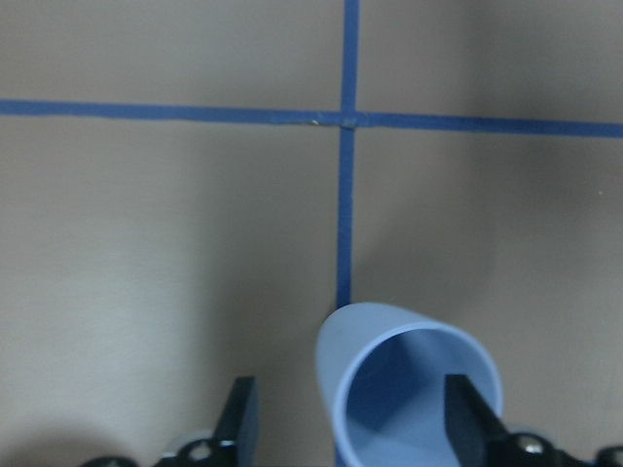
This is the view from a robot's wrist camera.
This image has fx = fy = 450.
what depth is the spot at (280, 268) at
[mm]

About 333mm.

what depth is the spot at (75, 204) at
[mm]

About 324mm.

what depth is the spot at (30, 219) at
[mm]

About 323mm.

what depth is the spot at (164, 132) at
[mm]

About 326mm.

what depth is the spot at (140, 73) at
[mm]

About 324mm.

what depth is the spot at (403, 134) at
[mm]

About 336mm.

